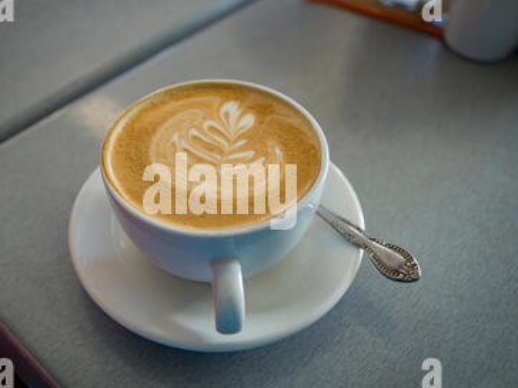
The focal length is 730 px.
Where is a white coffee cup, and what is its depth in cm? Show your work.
Location: (226, 243)
Edge pixels: (163, 268), (328, 166)
Size in pixels = √((328 − 163)² + (268 − 166)²) = 194 px
Actual size ≈ 9.4 cm
Distance from the camera = focal length × actual size ÷ size in pixels = 730 × 9.4 ÷ 194 = 35.4 cm
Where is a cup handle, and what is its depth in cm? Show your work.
Location: (229, 295)
Edge pixels: (226, 258), (230, 333)
Size in pixels = √((230 − 226)² + (333 − 258)²) = 75 px
Actual size ≈ 3.4 cm
Distance from the camera = focal length × actual size ÷ size in pixels = 730 × 3.4 ÷ 75 = 33.1 cm
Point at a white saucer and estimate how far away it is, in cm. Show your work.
Location: (194, 301)
Edge pixels: (77, 273), (351, 278)
Size in pixels = √((351 − 77)² + (278 − 273)²) = 274 px
Actual size ≈ 14.1 cm
Distance from the camera = focal length × actual size ÷ size in pixels = 730 × 14.1 ÷ 274 = 37.6 cm
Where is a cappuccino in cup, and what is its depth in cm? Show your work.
Location: (213, 156)
Edge pixels: (102, 156), (321, 156)
Size in pixels = 321 − 102 = 219 px
Actual size ≈ 11.6 cm
Distance from the camera = focal length × actual size ÷ size in pixels = 730 × 11.6 ÷ 219 = 38.7 cm
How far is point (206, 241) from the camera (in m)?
0.345
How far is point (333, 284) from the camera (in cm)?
37.2
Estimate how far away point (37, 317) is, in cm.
38.9
